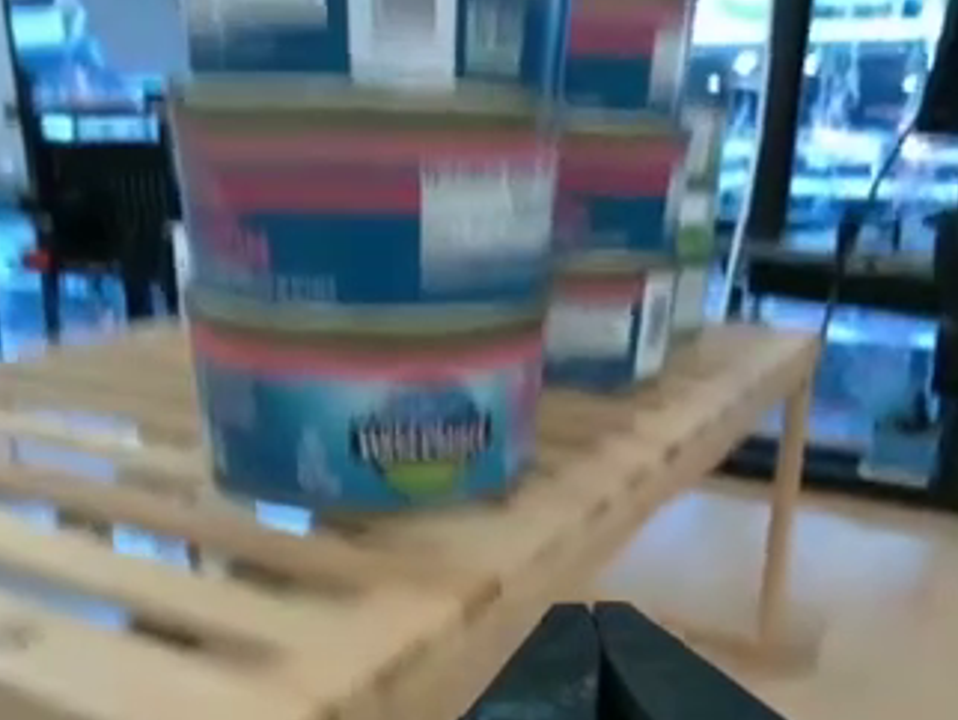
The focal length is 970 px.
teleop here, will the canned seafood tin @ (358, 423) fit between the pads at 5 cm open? Yes
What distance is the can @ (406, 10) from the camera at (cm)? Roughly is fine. 17 cm
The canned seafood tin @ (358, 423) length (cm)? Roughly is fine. 7 cm
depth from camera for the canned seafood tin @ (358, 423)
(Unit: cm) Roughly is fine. 19 cm
